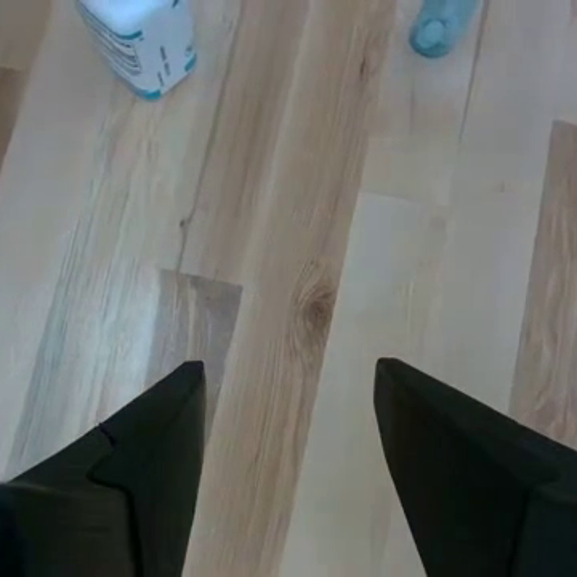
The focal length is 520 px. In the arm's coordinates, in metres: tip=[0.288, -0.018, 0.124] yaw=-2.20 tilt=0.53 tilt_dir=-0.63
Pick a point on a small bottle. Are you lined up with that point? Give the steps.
Small bottle: at (143, 29)
Spot straight below the gripper: (266, 388)
Error right in the image ≈ -0.049 m
Error up in the image ≈ 0.142 m
Image right, in the arm's axes = (cos(yaw), sin(yaw)) = (cos(-2.20), sin(-2.20)) = (-0.589, -0.808)
Image up, in the arm's axes = (-sin(yaw), cos(yaw)) = (0.808, -0.589)
Move = error right × image right + error up × image up = -0.049 × (-0.589, -0.808) + 0.142 × (0.808, -0.589) = (0.144, -0.044) m
Goal = tip + move = (0.288, -0.018) + (0.144, -0.044) = (0.432, -0.062) m
Distance to move = √(0.144² + (-0.044)²) = 0.151 m
Lined up (within 0.02 m)? 0.151 ≥ 0.02, so no
